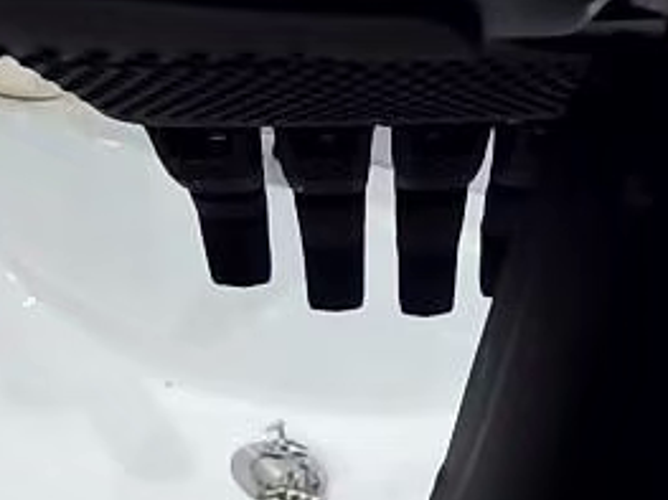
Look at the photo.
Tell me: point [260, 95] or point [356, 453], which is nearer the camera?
It's point [260, 95].

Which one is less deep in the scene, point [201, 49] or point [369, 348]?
Point [201, 49] is the nearer one.

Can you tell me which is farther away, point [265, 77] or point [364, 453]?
Point [364, 453] lies farther out.

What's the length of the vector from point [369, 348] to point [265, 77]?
It comes to 46.0 centimeters.

